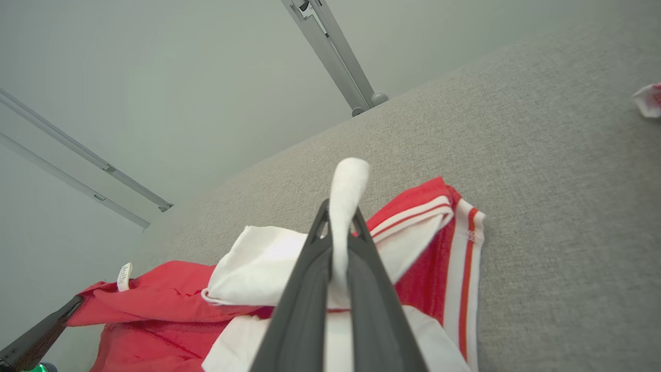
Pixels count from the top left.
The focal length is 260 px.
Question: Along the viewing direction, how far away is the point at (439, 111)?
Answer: The point at (439, 111) sits about 252 mm away.

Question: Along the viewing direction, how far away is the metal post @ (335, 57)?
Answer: The metal post @ (335, 57) sits about 584 mm away.

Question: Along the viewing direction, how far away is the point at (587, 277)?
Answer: The point at (587, 277) sits about 112 mm away.

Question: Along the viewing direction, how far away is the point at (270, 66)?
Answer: The point at (270, 66) sits about 617 mm away.

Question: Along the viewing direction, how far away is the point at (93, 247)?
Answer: The point at (93, 247) sits about 952 mm away.

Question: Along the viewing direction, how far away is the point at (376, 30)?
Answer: The point at (376, 30) sits about 533 mm away.

